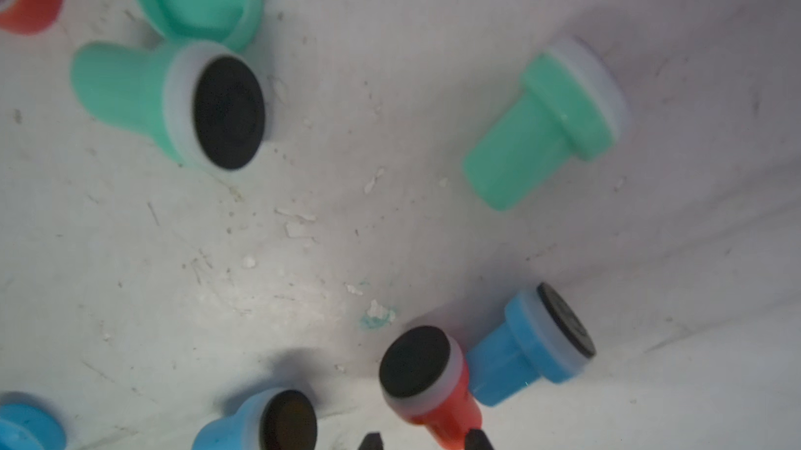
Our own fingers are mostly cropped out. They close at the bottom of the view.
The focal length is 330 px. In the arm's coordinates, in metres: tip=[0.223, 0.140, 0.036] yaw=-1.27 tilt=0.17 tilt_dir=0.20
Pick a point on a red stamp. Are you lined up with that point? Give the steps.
Red stamp: pixel (428, 381)
Going straight down, the gripper lands at: (424, 438)
Offset right in the picture ≈ 0.001 m
Offset up in the picture ≈ 0.019 m
Picture right, in the arm's axes = (cos(yaw), sin(yaw)) = (cos(-1.27), sin(-1.27)) = (0.296, -0.955)
Picture up, in the arm's axes = (-sin(yaw), cos(yaw)) = (0.955, 0.296)
Move = offset right × picture right + offset up × picture up = 0.001 × (0.296, -0.955) + 0.019 × (0.955, 0.296) = (0.018, 0.005) m
Target = tip + move = (0.223, 0.140) + (0.018, 0.005) = (0.241, 0.145) m
Length of the move = √(0.018² + 0.005²) = 0.019 m
Lined up (within 0.02 m)? 0.019 < 0.02, so yes
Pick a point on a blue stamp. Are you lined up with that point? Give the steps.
Blue stamp: pixel (533, 351)
Going straight down, the gripper lands at: (424, 438)
Offset right in the picture ≈ 0.028 m
Offset up in the picture ≈ 0.029 m
Picture right, in the arm's axes = (cos(yaw), sin(yaw)) = (cos(-1.27), sin(-1.27)) = (0.296, -0.955)
Picture up, in the arm's axes = (-sin(yaw), cos(yaw)) = (0.955, 0.296)
Move = offset right × picture right + offset up × picture up = 0.028 × (0.296, -0.955) + 0.029 × (0.955, 0.296) = (0.036, -0.018) m
Target = tip + move = (0.223, 0.140) + (0.036, -0.018) = (0.259, 0.122) m
Length of the move = √(0.036² + (-0.018)²) = 0.040 m
Lined up (within 0.02 m)? 0.040 ≥ 0.02, so no
